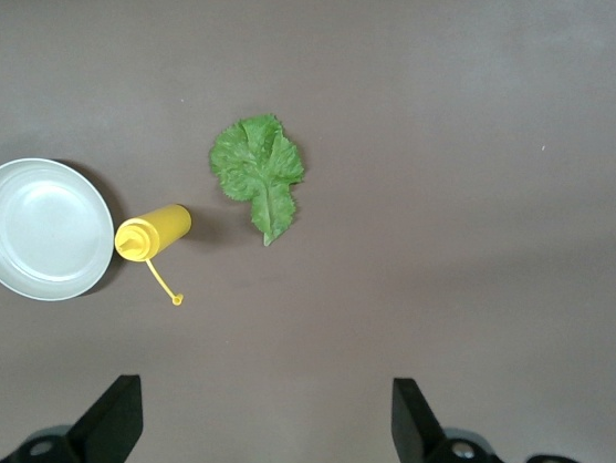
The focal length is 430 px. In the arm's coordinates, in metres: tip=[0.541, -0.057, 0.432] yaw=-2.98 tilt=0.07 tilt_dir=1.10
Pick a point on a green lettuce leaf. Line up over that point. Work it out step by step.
Green lettuce leaf: at (258, 172)
Spot straight below the gripper: (300, 221)
Offset right in the image ~ -0.056 m
Offset up in the image ~ 0.069 m
Image right, in the arm's axes = (cos(yaw), sin(yaw)) = (cos(-2.98), sin(-2.98)) = (-0.987, -0.161)
Image up, in the arm's axes = (-sin(yaw), cos(yaw)) = (0.161, -0.987)
Move = offset right * image right + offset up * image up = -0.056 * (-0.987, -0.161) + 0.069 * (0.161, -0.987) = (0.066, -0.059) m
Goal = tip + move = (0.541, -0.057) + (0.066, -0.059) = (0.607, -0.116) m
Length of the move = sqrt(0.066**2 + (-0.059)**2) = 0.089 m
Lined up before the move (within 0.02 m)? 0.089 >= 0.02, so no
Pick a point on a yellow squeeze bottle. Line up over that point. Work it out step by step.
Yellow squeeze bottle: at (153, 234)
Spot straight below the gripper: (300, 221)
Offset right in the image ~ -0.159 m
Offset up in the image ~ 0.006 m (measured in the arm's xy plane; from this camera angle, the point appears below the landing spot)
Image right, in the arm's axes = (cos(yaw), sin(yaw)) = (cos(-2.98), sin(-2.98)) = (-0.987, -0.161)
Image up, in the arm's axes = (-sin(yaw), cos(yaw)) = (0.161, -0.987)
Move = offset right * image right + offset up * image up = -0.159 * (-0.987, -0.161) + 0.006 * (0.161, -0.987) = (0.158, 0.020) m
Goal = tip + move = (0.541, -0.057) + (0.158, 0.020) = (0.699, -0.037) m
Length of the move = sqrt(0.158**2 + 0.020**2) = 0.159 m
Lined up before the move (within 0.02 m)? 0.159 >= 0.02, so no
